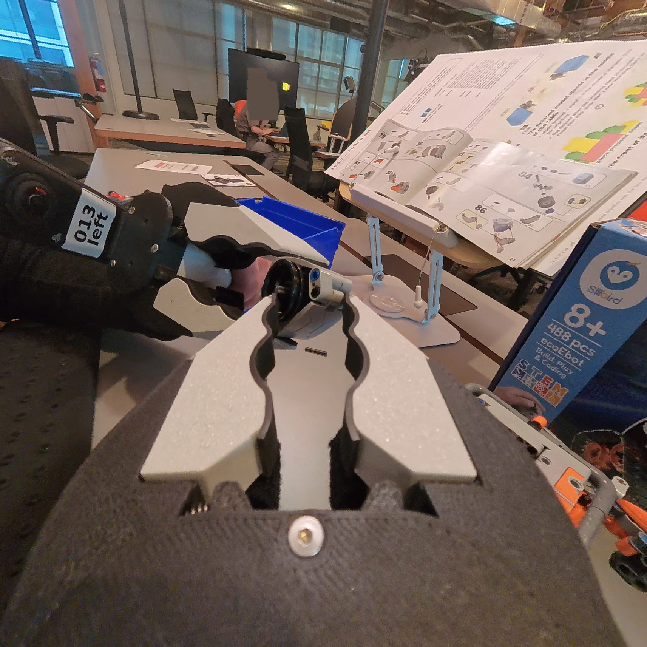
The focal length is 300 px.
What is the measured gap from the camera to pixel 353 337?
0.341 ft

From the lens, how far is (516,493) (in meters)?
0.06

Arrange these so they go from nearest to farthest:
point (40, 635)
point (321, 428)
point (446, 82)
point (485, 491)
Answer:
point (40, 635) < point (485, 491) < point (321, 428) < point (446, 82)

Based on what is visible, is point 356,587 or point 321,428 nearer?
point 356,587

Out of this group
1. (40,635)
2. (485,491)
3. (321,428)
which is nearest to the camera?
(40,635)

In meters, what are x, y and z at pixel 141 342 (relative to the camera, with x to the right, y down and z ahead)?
(-0.235, 0.026, 0.381)

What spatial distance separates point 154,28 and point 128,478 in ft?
23.89

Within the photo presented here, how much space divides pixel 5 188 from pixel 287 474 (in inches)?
10.65

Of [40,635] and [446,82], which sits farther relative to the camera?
[446,82]

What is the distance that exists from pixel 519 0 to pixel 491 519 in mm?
7618

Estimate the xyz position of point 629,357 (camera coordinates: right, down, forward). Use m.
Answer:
(0.236, 0.027, 0.247)

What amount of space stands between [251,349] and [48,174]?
16.4cm

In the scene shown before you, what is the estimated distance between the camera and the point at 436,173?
1.375 ft

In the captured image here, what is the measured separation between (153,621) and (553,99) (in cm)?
54.0

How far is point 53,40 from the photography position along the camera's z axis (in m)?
4.09

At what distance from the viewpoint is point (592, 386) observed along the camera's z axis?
0.27 meters

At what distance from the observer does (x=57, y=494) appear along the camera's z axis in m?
0.21

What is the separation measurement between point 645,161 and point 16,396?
0.61m

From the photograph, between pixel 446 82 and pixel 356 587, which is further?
pixel 446 82

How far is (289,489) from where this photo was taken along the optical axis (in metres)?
0.26

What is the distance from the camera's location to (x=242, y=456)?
66 millimetres

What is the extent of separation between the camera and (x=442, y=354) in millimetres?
456

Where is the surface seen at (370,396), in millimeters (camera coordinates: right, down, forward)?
(12, 19, 81)
